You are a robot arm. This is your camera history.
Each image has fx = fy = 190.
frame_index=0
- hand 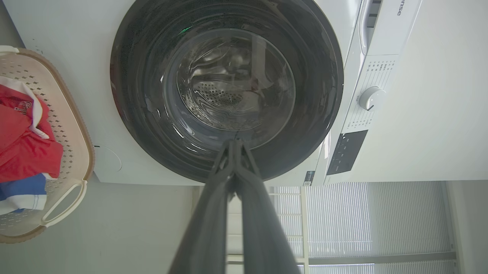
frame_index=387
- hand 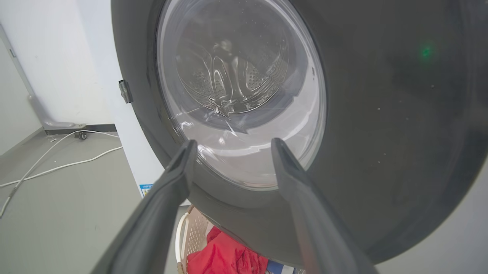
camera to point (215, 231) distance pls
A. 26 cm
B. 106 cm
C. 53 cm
C
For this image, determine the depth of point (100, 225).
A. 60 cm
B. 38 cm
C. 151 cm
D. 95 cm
A
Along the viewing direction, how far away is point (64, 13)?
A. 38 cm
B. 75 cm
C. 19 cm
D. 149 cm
B
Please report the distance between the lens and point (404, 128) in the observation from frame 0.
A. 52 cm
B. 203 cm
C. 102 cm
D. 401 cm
A
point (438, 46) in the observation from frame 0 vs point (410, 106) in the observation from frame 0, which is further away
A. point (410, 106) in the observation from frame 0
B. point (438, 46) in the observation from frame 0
A
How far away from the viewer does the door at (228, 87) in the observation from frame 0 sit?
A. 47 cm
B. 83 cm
A
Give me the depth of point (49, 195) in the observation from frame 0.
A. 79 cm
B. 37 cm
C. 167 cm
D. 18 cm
B
